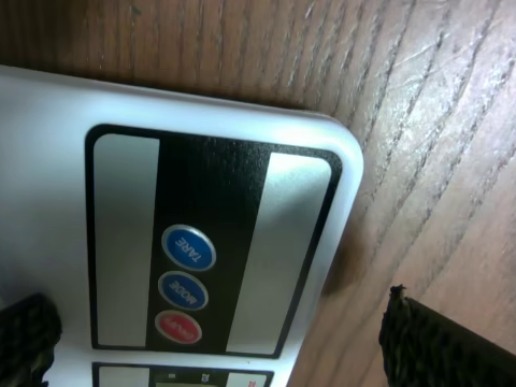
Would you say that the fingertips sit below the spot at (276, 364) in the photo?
no
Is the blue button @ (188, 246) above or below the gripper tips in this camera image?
above
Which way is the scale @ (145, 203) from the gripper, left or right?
left
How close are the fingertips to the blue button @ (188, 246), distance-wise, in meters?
around 0.024m
